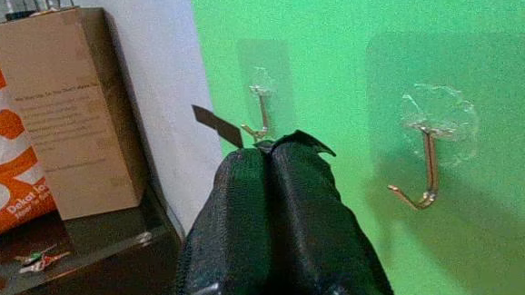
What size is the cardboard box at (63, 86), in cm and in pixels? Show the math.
Physical size ~ 38.6 cm
Endpoints: (42, 15), (100, 212)
Size in the image = sqrt((100 - 42)**2 + (212 - 15)**2) = 205 px
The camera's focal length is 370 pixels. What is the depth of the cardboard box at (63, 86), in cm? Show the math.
Depth = focal length * physical size / size in the image = 370 * 38.6 / 205 = 69.7 cm
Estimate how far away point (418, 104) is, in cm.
11.3
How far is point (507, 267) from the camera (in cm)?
10.2
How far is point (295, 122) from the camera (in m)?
0.18
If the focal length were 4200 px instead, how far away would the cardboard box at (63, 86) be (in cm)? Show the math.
Depth = focal length * physical size / size in the image = 4200 * 38.6 / 205 = 790.8 cm
